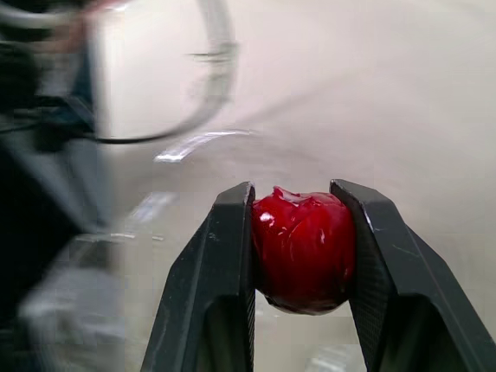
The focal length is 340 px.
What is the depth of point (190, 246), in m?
0.066
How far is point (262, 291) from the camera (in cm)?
7.6
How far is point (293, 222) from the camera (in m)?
0.073
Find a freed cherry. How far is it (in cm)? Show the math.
Pixel: (299, 250)
Opposite edges: (303, 193), (303, 313)
Apparent span = 313 - 193 = 120 px
Actual span ~ 2.7 cm
Depth = focal length * actual span / apparent span = 340 * 2.7 / 120 = 7.7 cm
